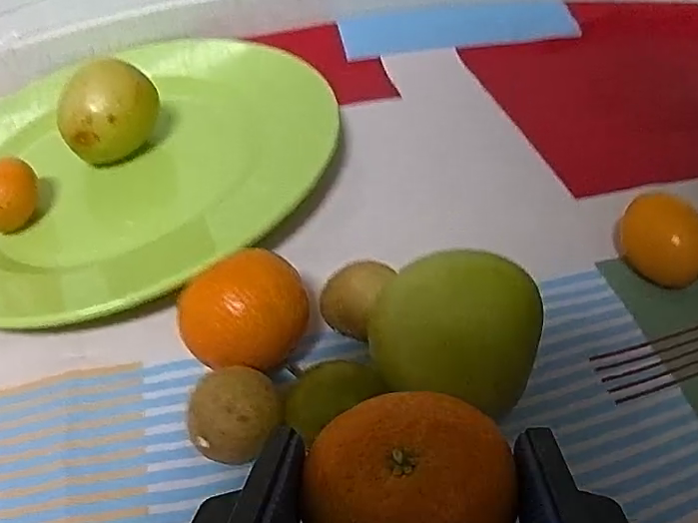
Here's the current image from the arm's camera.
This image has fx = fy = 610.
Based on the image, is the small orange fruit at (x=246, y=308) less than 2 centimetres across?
No.
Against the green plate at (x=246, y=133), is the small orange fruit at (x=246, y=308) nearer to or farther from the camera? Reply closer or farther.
Closer.
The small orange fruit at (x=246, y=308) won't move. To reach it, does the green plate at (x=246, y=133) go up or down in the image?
Down.
